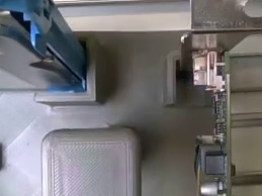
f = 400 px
The camera depth at the gpu near (218, 168) is 14.2 cm.
Of the pair the spot at (260, 171) and the spot at (211, 178), the one farther out is the spot at (260, 171).
The estimated distance from the spot at (103, 106) to the gpu near (218, 168) is 13.1 cm.
From where the picture was taken, the spot at (81, 32) is about 26.7 cm away.
